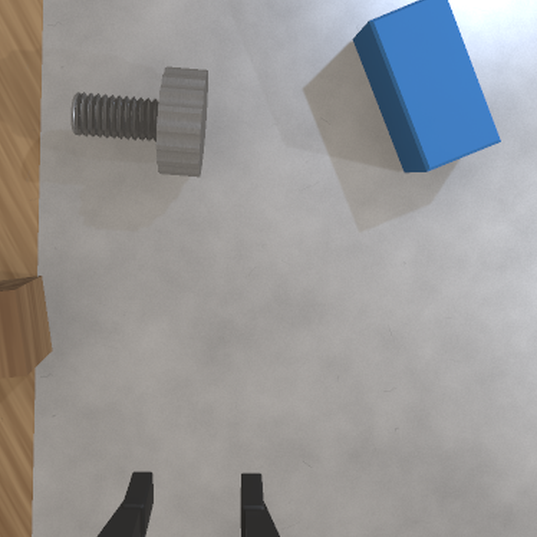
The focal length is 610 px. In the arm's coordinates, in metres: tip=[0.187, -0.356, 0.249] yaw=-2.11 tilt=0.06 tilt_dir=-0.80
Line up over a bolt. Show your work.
Bolt: pixel (142, 118)
Where the gripper would land: (212, 335)
Offset right in the image ≈ -0.030 m
Offset up in the image ≈ 0.104 m
Image right, in the arm's axes = (cos(yaw), sin(yaw)) = (cos(-2.11), sin(-2.11)) = (-0.513, -0.858)
Image up, in the arm's axes = (-sin(yaw), cos(yaw)) = (0.858, -0.513)
Move = offset right × image right + offset up × image up = -0.030 × (-0.513, -0.858) + 0.104 × (0.858, -0.513) = (0.105, -0.028) m
Target = tip + move = (0.187, -0.356) + (0.105, -0.028) = (0.292, -0.384) m
Length of the move = √(0.105² + (-0.028)²) = 0.109 m
Lined up to begin with (within 0.02 m)? 0.109 ≥ 0.02, so no
